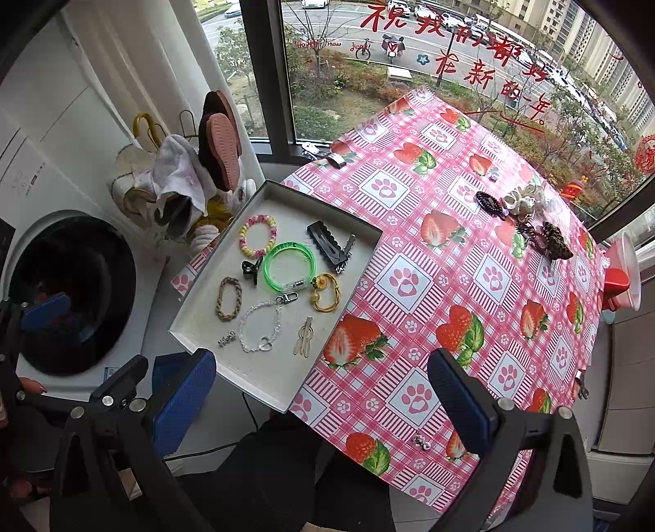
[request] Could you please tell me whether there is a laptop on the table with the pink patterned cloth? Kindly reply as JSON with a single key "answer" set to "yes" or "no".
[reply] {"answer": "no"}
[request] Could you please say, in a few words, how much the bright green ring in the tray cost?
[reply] Can't tell from the photo.
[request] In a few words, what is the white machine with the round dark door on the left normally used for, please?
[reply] Washing clothes.
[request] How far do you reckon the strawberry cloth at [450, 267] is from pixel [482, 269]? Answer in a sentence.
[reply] The strawberry cloth at [450, 267] and pixel [482, 269] sit about 2.7 inches from each other.
